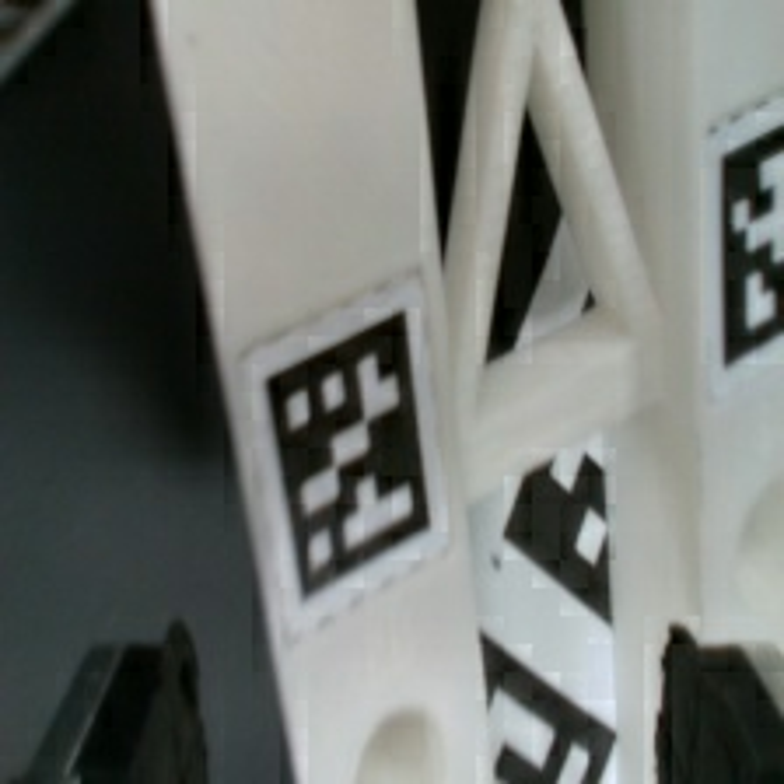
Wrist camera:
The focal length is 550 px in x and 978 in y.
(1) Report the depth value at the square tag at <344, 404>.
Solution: 7.6 cm.
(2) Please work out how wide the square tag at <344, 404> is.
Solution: 2.5 cm.
